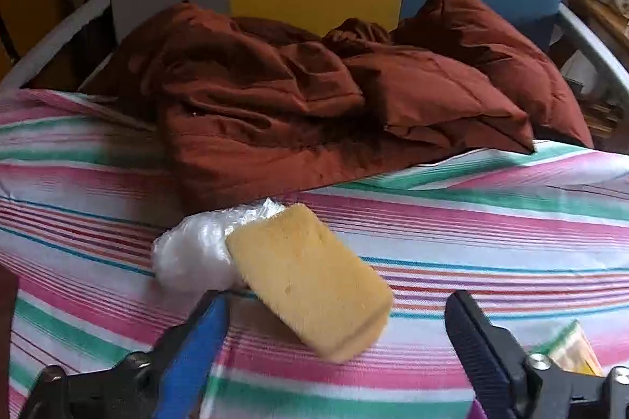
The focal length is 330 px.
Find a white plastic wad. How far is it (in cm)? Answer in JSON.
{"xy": [194, 251], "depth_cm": 13.8}
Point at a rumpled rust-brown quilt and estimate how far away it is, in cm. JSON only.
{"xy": [333, 96], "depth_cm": 19.9}
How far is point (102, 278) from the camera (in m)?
0.16
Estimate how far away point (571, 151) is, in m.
0.23
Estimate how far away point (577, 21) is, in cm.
51.4
